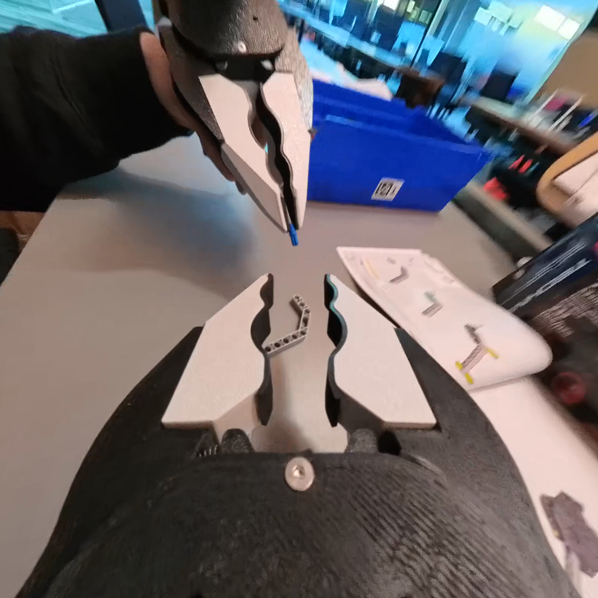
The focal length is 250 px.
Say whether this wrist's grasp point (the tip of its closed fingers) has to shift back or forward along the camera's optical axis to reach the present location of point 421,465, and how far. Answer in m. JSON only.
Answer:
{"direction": "back", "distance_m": 0.098}

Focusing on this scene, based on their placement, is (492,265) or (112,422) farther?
(492,265)

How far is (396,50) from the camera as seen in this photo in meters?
4.100

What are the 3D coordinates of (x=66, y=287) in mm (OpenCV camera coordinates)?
(-167, -8, 181)

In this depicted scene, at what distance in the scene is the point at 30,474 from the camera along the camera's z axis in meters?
0.118

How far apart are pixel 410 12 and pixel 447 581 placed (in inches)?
280.52

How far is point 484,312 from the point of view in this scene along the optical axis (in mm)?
241

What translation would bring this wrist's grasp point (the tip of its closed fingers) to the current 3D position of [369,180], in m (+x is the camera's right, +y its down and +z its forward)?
(0.098, -0.149, 0.193)

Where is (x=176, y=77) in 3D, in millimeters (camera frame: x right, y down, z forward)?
(-72, -130, 147)

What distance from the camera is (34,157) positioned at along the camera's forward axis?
0.212 m

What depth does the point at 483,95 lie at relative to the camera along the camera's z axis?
3.444 meters

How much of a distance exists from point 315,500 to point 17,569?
14.6 cm

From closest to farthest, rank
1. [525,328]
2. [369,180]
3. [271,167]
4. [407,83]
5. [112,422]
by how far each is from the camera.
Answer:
[112,422]
[271,167]
[525,328]
[369,180]
[407,83]

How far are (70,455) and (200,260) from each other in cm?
15.6

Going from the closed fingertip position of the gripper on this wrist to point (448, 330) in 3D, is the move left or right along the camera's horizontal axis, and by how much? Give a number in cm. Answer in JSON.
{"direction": "right", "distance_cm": 12.3}

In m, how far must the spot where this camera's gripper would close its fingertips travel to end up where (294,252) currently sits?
0.124

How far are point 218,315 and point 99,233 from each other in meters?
0.199

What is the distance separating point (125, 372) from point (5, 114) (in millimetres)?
223

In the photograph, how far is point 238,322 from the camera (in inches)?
3.73

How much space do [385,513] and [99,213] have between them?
0.994ft

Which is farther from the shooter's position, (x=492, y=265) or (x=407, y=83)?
(x=407, y=83)

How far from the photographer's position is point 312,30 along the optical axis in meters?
4.082

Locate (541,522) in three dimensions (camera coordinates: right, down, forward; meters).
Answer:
(0.152, 0.140, 0.158)

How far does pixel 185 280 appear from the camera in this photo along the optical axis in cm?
21.1

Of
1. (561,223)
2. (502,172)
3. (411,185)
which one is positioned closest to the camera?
(411,185)

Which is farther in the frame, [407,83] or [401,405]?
[407,83]

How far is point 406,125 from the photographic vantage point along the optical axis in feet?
1.624
